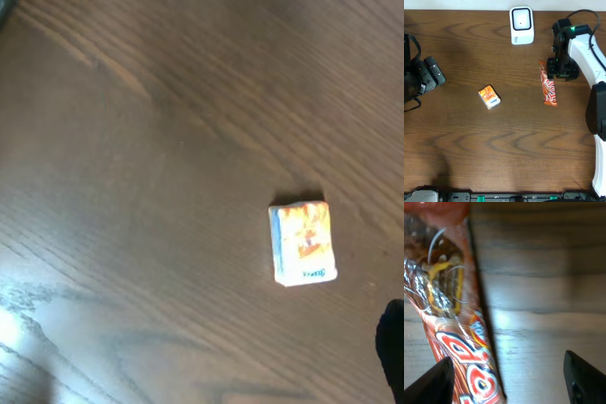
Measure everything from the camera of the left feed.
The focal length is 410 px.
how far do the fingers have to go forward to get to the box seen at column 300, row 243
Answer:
24.3 centimeters
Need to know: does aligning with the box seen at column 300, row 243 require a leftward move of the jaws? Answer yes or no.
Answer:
No
